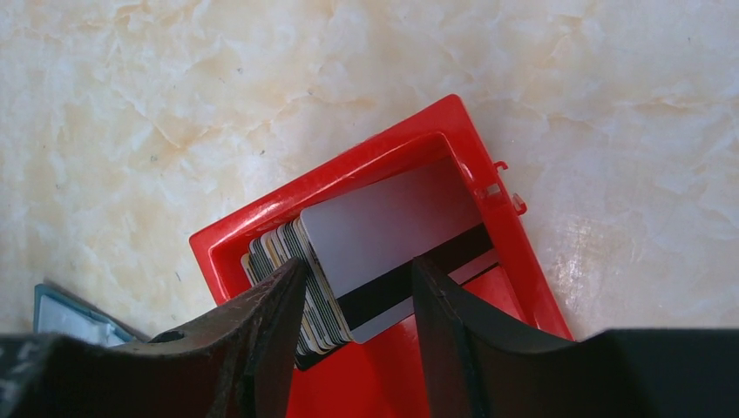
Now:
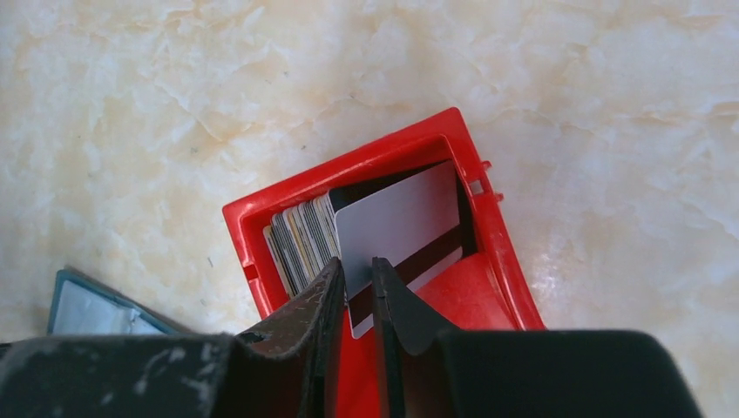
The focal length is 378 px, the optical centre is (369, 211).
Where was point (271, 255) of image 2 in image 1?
moved
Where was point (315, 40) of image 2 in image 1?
[267, 30]
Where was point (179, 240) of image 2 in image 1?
[146, 254]
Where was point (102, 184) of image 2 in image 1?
[70, 195]
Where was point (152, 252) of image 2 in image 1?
[122, 265]
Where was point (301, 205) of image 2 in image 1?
moved
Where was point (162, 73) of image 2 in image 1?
[117, 76]
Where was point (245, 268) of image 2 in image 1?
moved
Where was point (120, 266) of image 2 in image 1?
[94, 279]
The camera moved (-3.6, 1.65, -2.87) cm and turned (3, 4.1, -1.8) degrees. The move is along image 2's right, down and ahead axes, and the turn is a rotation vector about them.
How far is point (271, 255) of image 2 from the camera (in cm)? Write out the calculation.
Match in image 1: it moved, so can't triangulate
Estimated depth ≈ 18.7 cm
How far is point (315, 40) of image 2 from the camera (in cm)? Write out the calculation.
Match in image 1: (267, 30)
Lens distortion: small
Corrected for the turn = (267, 30) rotated by (-3, -4.1, 1.8) degrees = (246, 47)
Shift in x = 246 − 315 = -69 px
Pixels from centre = 246 − 369 = -123 px
Depth = (focal length × move right − pixels from centre × move ahead) / shift = (378 × (-3.6) − (-123) × (-2.87)) / (-69) = (-1360.8 − 353.01) / (-69) = -1713.81 / (-69) = 24.8 cm
